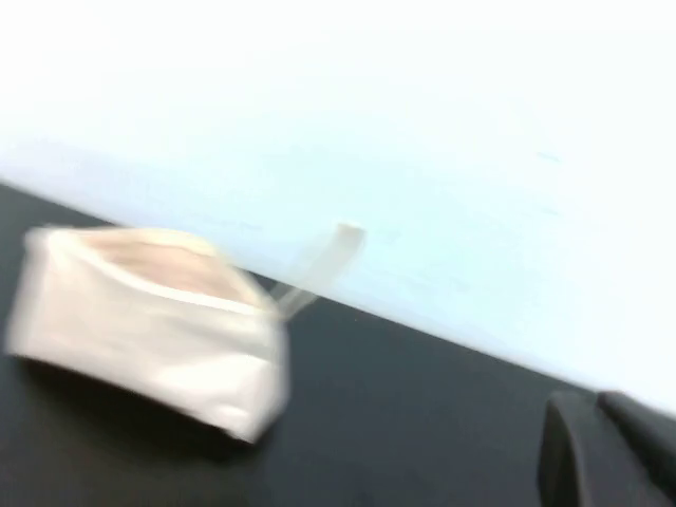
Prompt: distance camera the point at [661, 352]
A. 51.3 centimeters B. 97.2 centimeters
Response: A

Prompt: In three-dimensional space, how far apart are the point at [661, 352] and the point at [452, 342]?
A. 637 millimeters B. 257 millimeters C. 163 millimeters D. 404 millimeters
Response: C

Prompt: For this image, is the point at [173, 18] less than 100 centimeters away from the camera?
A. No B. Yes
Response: B

